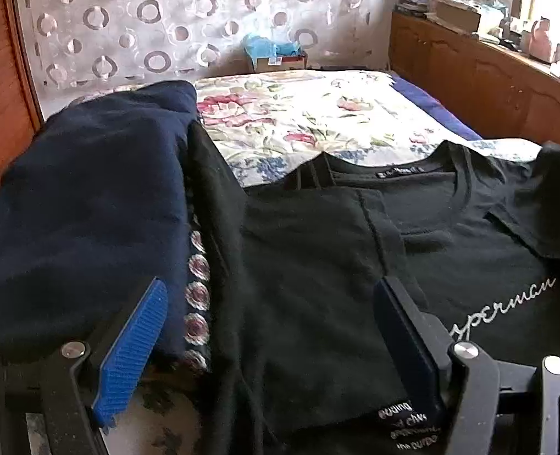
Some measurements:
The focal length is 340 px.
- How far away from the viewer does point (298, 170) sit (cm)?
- Looks like 30.2 centimetres.
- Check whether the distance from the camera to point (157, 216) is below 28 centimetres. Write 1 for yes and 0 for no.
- 1
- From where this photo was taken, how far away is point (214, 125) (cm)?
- 96.2 centimetres.
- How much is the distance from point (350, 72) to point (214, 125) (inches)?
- approx 29.6 inches
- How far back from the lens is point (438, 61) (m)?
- Its depth is about 1.644 metres.
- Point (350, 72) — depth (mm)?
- Around 1366 millimetres.
